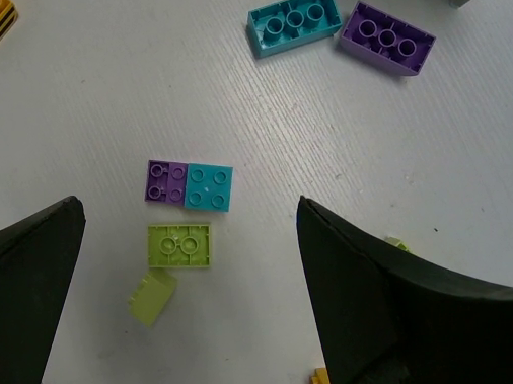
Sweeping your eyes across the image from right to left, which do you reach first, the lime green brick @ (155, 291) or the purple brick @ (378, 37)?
The purple brick.
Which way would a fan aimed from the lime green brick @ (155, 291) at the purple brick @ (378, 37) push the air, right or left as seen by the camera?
Right.
